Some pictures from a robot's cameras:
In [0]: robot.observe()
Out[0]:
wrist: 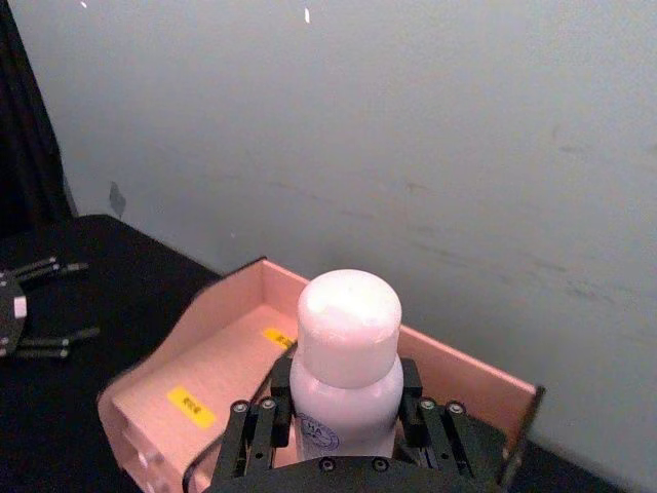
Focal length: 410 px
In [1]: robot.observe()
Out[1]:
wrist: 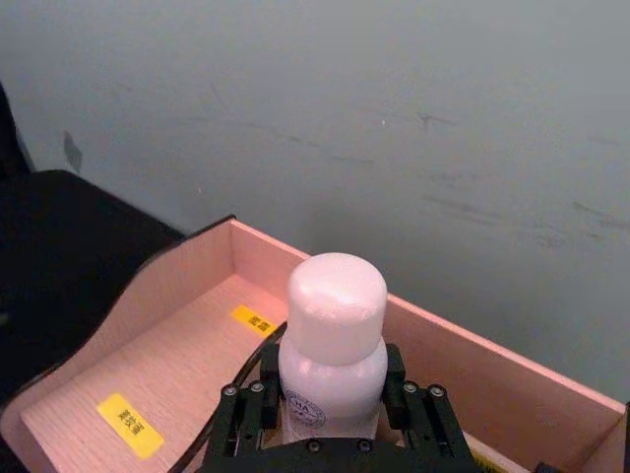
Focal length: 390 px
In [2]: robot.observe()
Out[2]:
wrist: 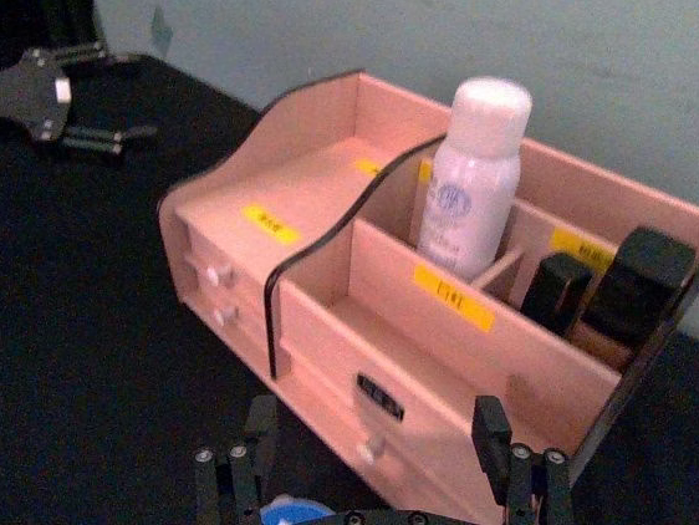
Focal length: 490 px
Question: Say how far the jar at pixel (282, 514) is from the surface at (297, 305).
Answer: It's about 9.9 cm.

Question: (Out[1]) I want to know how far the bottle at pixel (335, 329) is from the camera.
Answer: Close to 12.1 cm.

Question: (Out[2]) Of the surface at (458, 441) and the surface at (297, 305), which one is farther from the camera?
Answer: The surface at (297, 305) is deeper.

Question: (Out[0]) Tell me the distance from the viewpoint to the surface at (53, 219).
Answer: That's 90.3 cm.

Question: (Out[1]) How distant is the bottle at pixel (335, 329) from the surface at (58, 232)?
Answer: Just about 55.5 cm.

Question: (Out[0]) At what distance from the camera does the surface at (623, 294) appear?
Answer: I'd say 30.7 cm.

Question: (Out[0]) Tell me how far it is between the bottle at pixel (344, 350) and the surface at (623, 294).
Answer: Around 29.1 cm.

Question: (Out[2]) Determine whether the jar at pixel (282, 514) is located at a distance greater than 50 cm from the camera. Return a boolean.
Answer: False

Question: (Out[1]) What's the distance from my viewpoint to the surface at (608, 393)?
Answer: I'd estimate 28.1 cm.

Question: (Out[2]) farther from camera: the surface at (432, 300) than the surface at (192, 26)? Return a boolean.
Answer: False

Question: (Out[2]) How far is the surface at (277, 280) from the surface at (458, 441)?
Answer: I get 12.1 cm.

